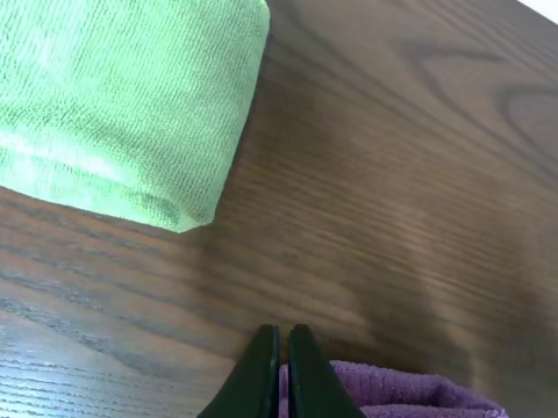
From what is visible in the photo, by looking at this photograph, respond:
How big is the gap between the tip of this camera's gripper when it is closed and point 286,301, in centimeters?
13.0

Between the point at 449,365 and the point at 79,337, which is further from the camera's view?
the point at 449,365

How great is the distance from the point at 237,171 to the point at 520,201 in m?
0.230

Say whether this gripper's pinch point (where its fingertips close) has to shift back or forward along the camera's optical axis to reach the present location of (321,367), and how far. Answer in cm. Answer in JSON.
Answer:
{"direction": "back", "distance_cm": 2.6}

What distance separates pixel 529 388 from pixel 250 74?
29.7cm

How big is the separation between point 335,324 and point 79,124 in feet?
0.576

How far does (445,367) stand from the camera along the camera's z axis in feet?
0.834

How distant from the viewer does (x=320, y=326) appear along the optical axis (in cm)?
22.8

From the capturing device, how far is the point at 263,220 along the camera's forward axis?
225 mm

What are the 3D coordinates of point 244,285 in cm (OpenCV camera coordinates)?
(-2.0, 4.4, 21.6)

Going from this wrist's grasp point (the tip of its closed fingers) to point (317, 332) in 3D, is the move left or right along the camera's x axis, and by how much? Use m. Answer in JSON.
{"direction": "right", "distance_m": 0.024}

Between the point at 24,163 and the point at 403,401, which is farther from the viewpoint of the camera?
the point at 403,401

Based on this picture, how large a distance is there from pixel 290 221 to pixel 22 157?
0.140 m

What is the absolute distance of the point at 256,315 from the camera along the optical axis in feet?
0.709

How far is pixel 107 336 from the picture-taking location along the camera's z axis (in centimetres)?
19.0

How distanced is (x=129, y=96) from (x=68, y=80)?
26mm

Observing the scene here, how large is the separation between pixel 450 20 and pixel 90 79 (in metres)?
0.275

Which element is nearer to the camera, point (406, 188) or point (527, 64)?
point (406, 188)

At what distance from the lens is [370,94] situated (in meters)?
0.264

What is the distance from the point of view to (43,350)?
0.180 metres

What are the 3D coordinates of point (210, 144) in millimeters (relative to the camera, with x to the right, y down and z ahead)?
(-33, -31, 183)

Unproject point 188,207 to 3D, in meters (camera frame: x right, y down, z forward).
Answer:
(-0.043, -0.001, 0.179)

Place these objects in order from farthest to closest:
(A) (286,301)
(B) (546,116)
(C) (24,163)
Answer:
(B) (546,116)
(A) (286,301)
(C) (24,163)

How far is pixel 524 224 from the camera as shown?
11.66 inches

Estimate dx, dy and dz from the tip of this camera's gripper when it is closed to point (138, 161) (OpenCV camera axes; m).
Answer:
(-0.060, -0.054, 0.069)

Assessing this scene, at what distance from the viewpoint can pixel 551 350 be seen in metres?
0.288

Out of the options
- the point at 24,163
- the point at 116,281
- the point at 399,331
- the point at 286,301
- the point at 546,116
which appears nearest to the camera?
the point at 24,163
